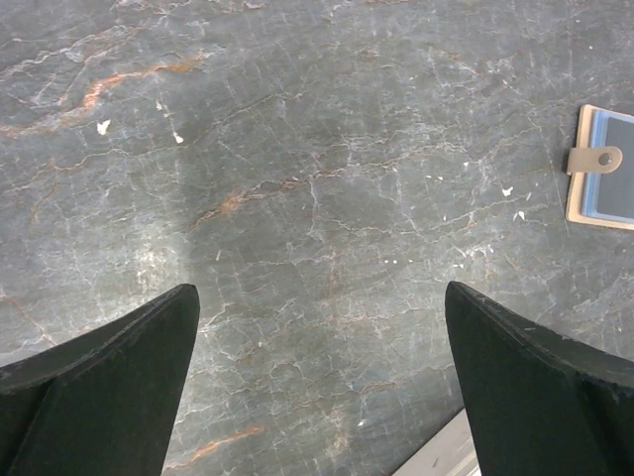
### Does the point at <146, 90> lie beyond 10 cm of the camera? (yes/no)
Yes.

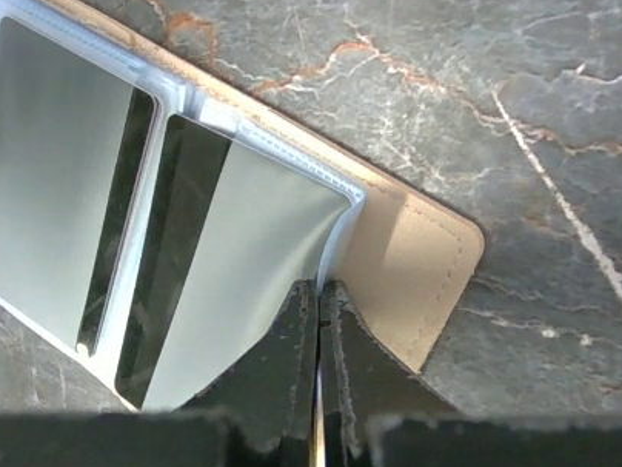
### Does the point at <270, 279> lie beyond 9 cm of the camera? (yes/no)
Yes.

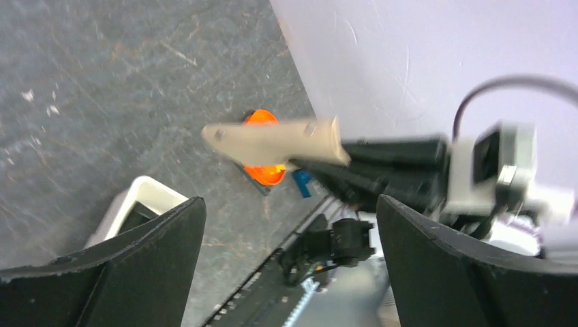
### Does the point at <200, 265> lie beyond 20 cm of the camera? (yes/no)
Yes.

